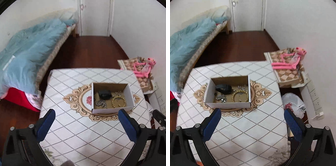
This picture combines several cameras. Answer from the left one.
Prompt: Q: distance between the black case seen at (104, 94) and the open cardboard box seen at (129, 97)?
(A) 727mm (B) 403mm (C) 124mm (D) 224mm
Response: (C)

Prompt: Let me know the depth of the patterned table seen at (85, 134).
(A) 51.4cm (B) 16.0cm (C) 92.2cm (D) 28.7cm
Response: (D)

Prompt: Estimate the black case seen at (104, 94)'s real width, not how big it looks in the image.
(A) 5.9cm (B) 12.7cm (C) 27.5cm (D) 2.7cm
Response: (A)

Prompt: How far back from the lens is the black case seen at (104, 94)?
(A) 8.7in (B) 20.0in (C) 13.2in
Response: (C)

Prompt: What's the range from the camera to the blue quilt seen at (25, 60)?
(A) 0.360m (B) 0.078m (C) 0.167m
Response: (A)

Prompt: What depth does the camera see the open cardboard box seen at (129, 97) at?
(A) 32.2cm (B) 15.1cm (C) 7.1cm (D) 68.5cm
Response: (A)

